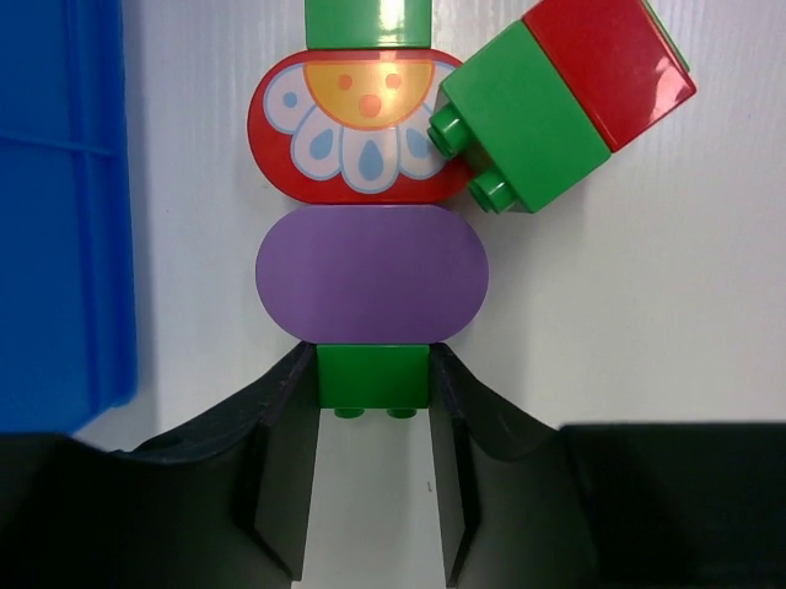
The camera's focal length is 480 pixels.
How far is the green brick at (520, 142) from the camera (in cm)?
9.3
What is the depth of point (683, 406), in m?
0.166
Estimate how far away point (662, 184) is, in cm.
15.3
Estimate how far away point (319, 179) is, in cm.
12.6
